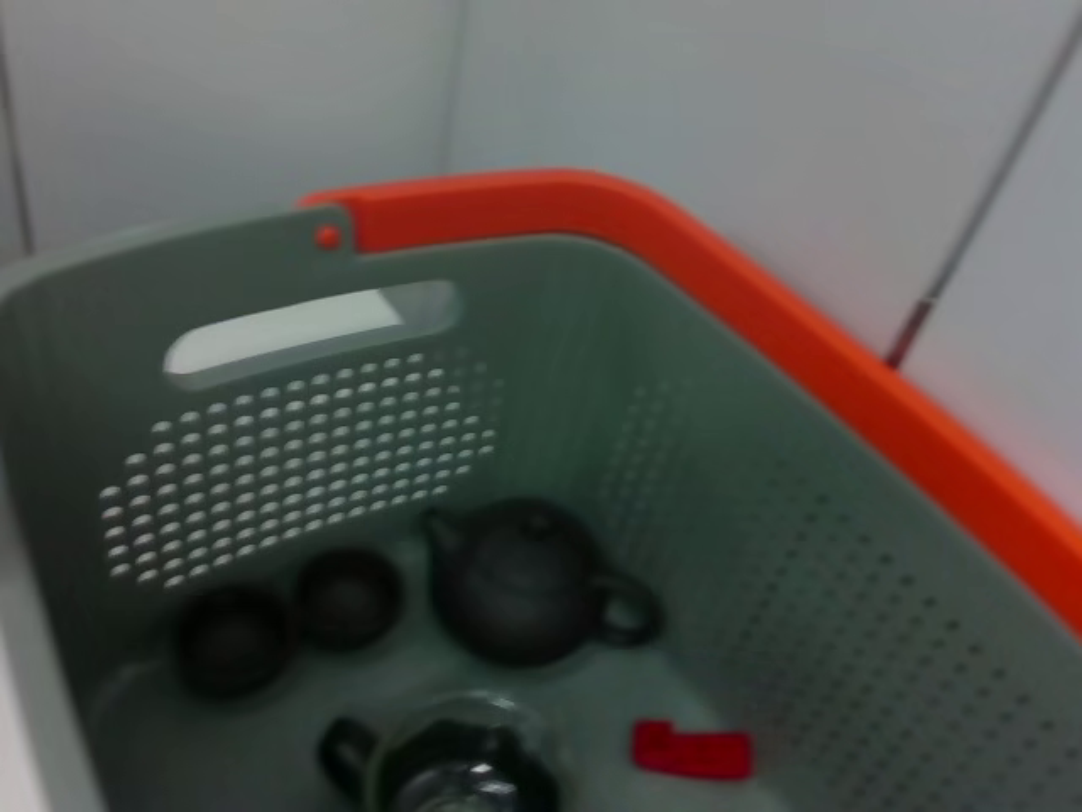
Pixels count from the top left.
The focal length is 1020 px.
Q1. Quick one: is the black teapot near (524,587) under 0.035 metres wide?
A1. Nope.

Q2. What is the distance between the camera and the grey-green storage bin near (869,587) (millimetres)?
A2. The depth is 369 millimetres.

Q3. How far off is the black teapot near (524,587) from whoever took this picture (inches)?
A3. I'd estimate 16.7 inches.

